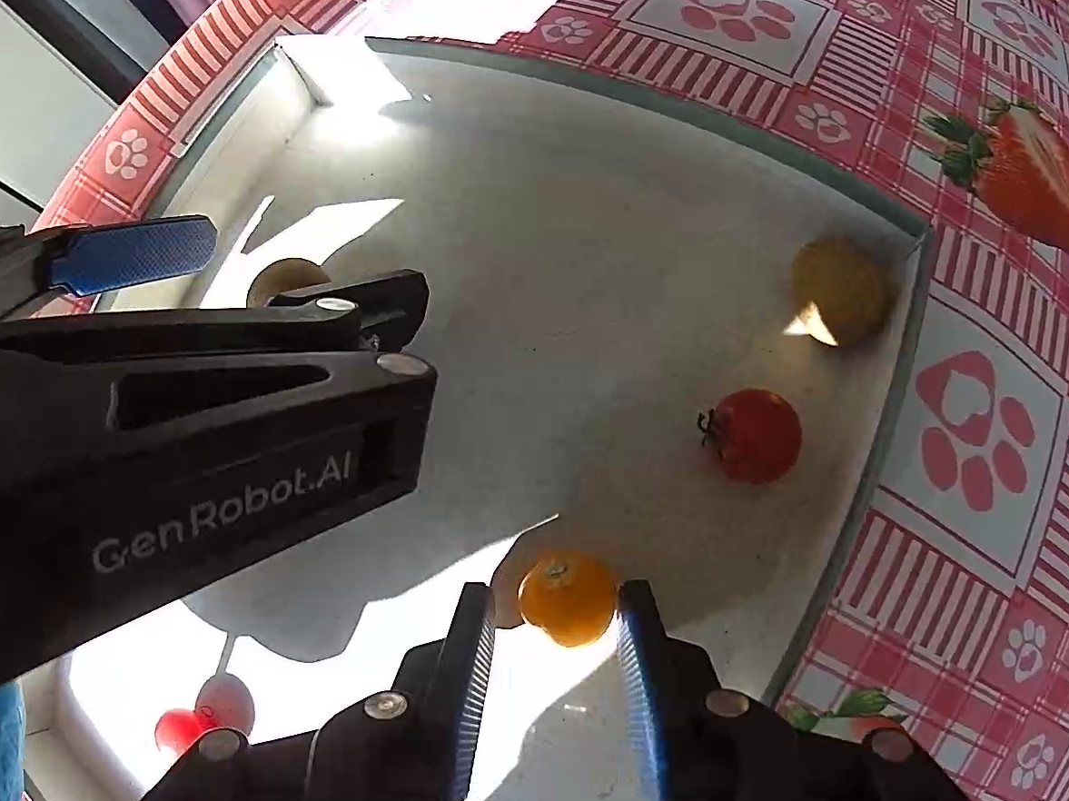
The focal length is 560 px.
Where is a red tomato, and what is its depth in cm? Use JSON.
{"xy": [755, 435], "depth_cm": 11.5}
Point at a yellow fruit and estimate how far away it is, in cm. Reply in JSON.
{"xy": [841, 291], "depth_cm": 11.7}
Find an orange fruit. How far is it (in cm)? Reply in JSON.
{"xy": [569, 598], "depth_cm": 10.9}
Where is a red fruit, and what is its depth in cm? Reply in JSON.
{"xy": [181, 730], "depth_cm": 12.2}
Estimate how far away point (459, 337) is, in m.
0.144
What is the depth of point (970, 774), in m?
0.110
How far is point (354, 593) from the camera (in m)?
0.137
